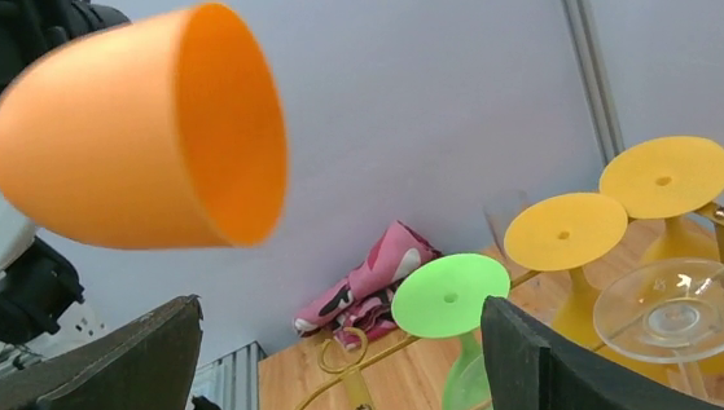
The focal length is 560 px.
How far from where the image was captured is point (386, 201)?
95.4 cm

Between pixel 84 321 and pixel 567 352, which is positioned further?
pixel 84 321

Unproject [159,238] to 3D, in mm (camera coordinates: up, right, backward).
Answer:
(-11, -67, -183)

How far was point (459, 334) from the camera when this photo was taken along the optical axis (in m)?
0.31

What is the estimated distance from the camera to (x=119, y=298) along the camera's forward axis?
0.93 meters

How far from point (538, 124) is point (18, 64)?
807 millimetres

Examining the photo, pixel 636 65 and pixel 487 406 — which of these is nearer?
pixel 487 406

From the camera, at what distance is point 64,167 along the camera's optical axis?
0.17m

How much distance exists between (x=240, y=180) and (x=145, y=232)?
0.04m

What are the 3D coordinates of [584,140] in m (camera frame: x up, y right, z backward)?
(0.112, 0.388, -0.977)

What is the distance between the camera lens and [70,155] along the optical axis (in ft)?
0.56

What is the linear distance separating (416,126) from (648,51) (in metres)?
0.35

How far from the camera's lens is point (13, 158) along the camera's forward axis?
0.602ft

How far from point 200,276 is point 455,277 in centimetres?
68.0

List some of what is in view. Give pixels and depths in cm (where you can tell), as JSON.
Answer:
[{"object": "green glass", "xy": [450, 294]}, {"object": "pink cloth", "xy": [374, 269], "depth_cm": 89.1}]

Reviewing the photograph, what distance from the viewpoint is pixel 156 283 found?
934mm

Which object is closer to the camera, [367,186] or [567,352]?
[567,352]

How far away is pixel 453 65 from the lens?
2.903 ft
